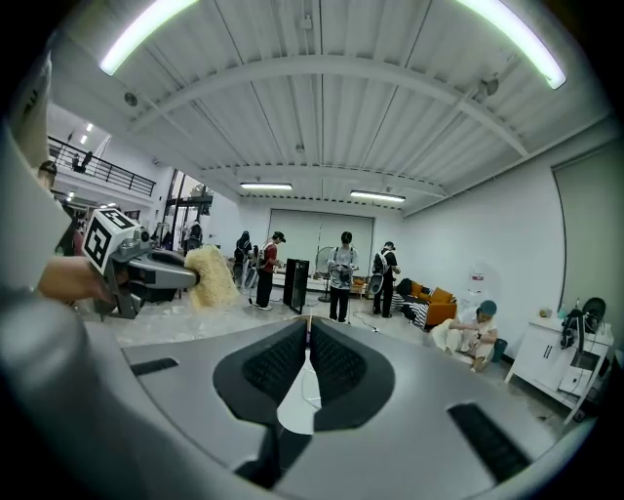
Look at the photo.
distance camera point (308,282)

about 15.0 ft

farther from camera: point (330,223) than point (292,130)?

yes

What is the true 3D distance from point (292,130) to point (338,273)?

about 7.4 ft

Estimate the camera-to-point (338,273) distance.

about 7.4 ft

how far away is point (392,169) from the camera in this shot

about 7.8 ft

